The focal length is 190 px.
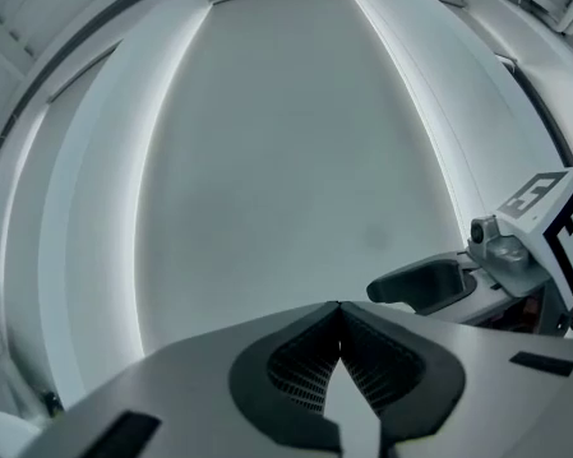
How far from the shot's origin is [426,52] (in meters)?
0.258

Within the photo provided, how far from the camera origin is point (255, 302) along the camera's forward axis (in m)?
0.358

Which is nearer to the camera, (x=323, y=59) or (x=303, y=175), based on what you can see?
(x=303, y=175)

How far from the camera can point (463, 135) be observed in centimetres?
23.6

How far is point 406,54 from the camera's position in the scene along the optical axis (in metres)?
0.326

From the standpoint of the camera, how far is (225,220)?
0.397 metres

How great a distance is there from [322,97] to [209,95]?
1.059ft

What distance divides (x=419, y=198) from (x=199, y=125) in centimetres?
55.4

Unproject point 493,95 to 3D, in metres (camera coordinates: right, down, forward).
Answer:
(0.314, -0.213, 0.148)

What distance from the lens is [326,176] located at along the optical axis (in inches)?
14.41

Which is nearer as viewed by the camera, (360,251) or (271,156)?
(360,251)

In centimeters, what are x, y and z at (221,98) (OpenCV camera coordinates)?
(-19.4, -34.6, 46.6)

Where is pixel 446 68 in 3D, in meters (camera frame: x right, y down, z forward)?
(0.306, -0.331, 0.224)

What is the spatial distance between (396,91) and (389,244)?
15.72 inches

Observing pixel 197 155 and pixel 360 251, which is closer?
pixel 360 251

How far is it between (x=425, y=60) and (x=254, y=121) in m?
0.440

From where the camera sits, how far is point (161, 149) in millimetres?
473

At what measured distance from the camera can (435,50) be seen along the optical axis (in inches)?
9.06

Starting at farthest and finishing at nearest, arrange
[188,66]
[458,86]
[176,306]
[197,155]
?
1. [188,66]
2. [197,155]
3. [176,306]
4. [458,86]

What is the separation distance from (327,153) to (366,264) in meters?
0.237

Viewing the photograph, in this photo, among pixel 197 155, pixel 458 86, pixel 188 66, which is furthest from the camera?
pixel 188 66

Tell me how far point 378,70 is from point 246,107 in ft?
1.228

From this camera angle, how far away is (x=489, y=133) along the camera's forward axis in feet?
0.588
